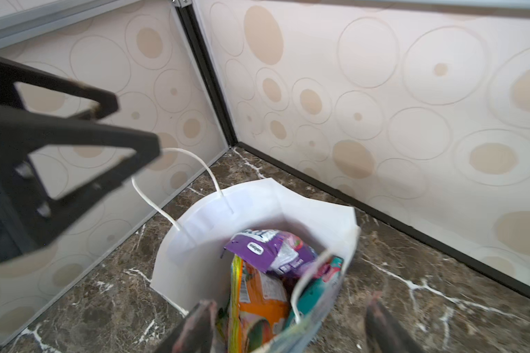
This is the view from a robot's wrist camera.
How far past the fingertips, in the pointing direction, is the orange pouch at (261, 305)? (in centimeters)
Approximately 13.3 centimeters.
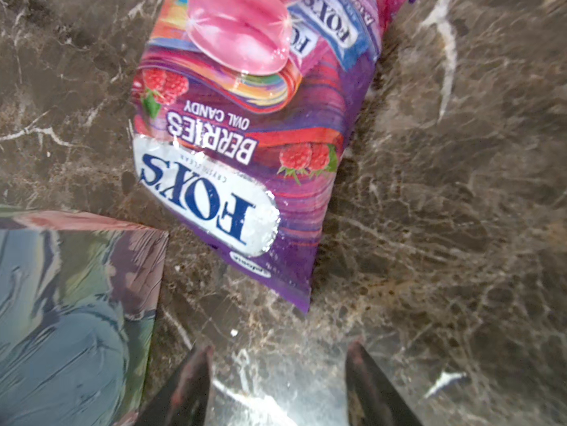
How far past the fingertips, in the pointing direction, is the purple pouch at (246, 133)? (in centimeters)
Approximately 5.7 centimeters.
